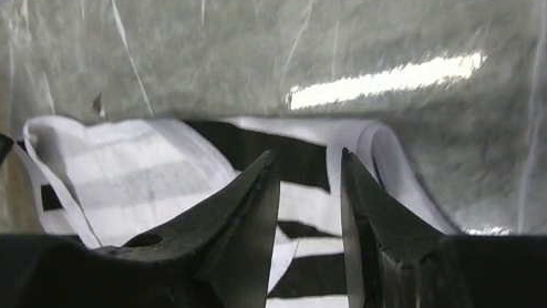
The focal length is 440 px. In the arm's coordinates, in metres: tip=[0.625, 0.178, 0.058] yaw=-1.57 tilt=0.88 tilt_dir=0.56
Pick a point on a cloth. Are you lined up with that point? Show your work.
Cloth: pixel (110, 182)
Going straight down, the gripper lands at: (338, 149)
Error right in the image ≈ -0.175 m
Error up in the image ≈ -0.048 m
Image right, in the arm's axes = (cos(yaw), sin(yaw)) = (cos(-1.57), sin(-1.57)) = (0.001, -1.000)
Image up, in the arm's axes = (-sin(yaw), cos(yaw)) = (1.000, 0.001)
Move = error right × image right + error up × image up = -0.175 × (0.001, -1.000) + (-0.048) × (1.000, 0.001) = (-0.048, 0.175) m
Target = tip + move = (0.625, 0.178) + (-0.048, 0.175) = (0.577, 0.353) m
Distance to move = √((-0.048)² + 0.175²) = 0.181 m
Lined up (within 0.02 m)? 0.181 ≥ 0.02, so no
